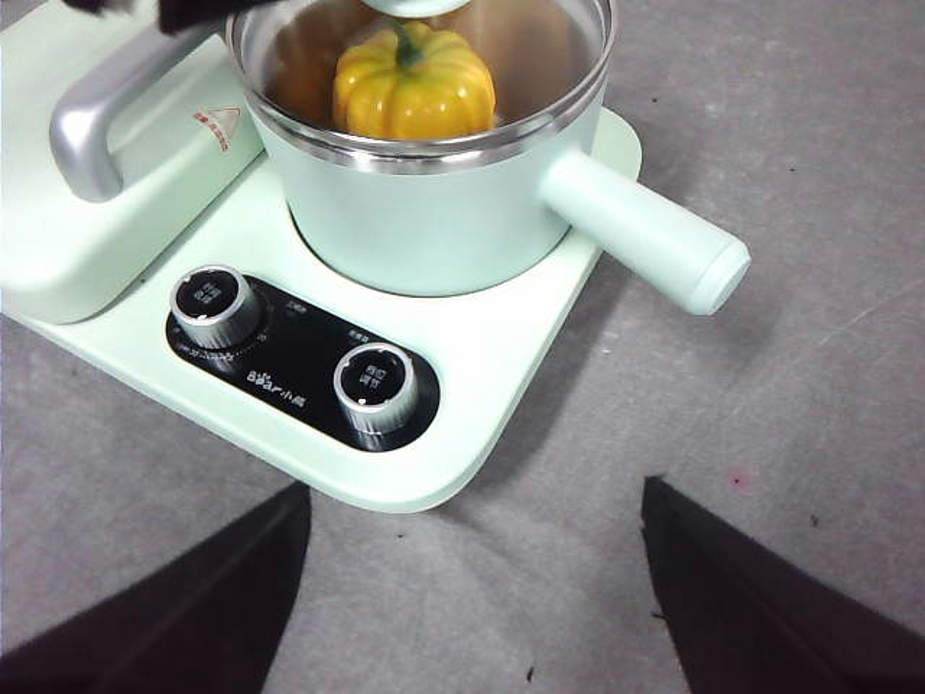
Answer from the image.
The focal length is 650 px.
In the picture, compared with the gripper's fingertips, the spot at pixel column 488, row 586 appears lower.
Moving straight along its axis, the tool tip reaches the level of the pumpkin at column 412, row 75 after 9.0 in.
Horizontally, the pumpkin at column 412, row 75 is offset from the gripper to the left.
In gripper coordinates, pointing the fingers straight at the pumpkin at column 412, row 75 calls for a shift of 1.2 in to the left and 3.1 in up.
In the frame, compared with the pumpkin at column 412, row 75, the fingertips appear lower.
